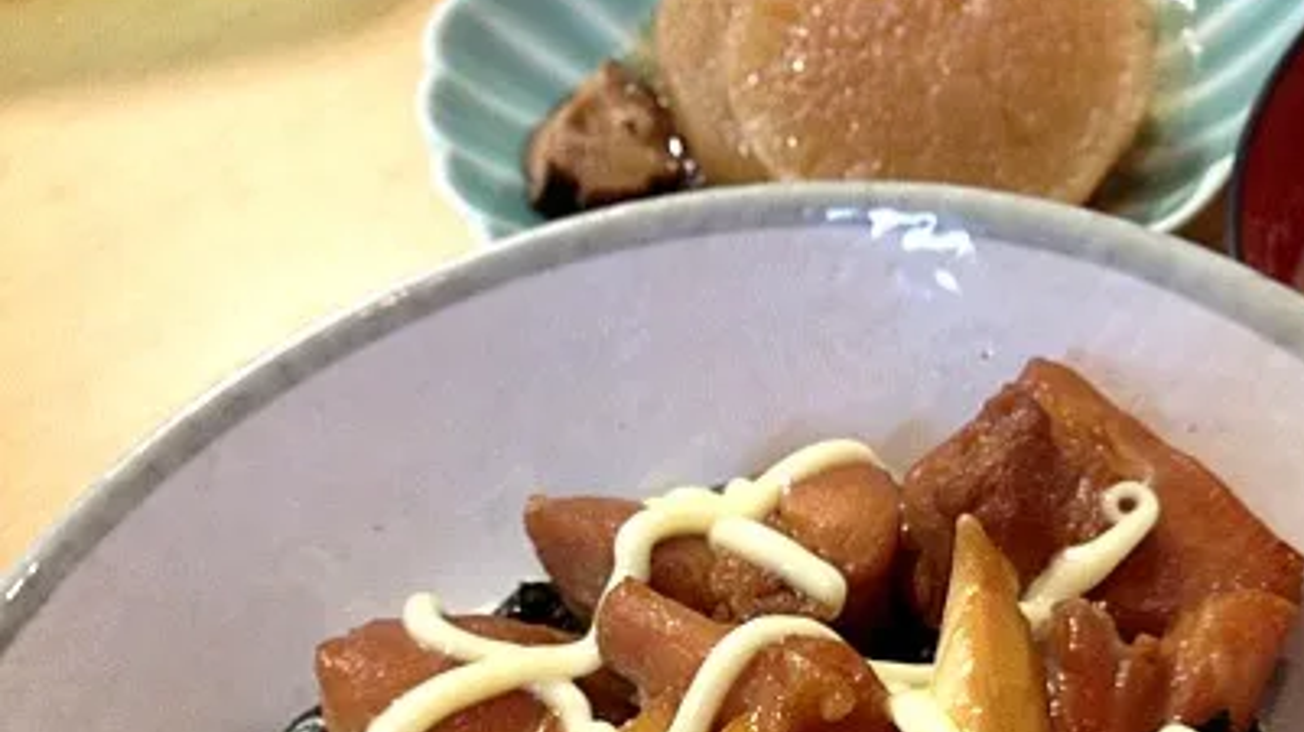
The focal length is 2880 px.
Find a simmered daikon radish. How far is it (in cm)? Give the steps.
Pixel: (941, 37)
Edge pixels: (730, 34), (1149, 40)
Span in pixels = √((1149 - 730)² + (40 - 34)²) = 419 px
True span ≈ 5.7 cm
Depth = focal length × true span / span in pixels = 2880 × 5.7 / 419 = 39.2 cm
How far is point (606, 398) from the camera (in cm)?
35.0
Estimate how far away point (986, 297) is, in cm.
33.1
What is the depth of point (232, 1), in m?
0.488
